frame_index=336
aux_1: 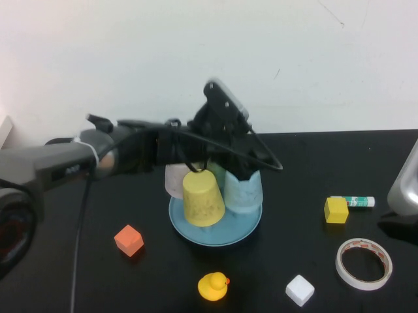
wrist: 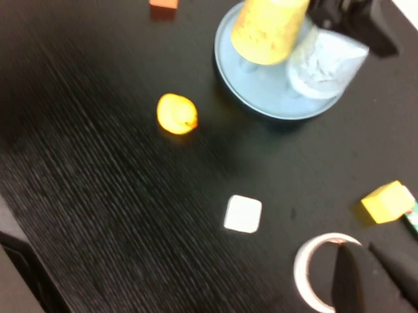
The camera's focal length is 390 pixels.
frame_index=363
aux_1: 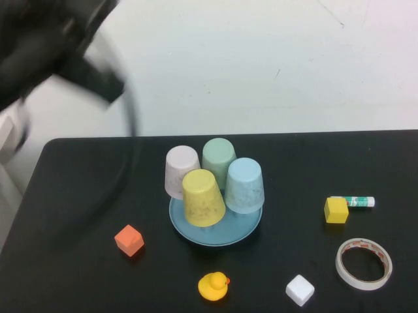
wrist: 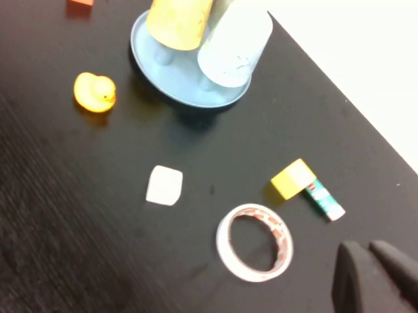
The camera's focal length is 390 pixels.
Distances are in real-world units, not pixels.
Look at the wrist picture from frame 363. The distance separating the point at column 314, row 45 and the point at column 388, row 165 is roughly 257 millimetres.
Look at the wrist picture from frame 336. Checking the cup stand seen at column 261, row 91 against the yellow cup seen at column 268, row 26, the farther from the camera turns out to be the cup stand.
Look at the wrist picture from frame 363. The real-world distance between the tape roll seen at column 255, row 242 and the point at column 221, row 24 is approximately 279 millimetres.
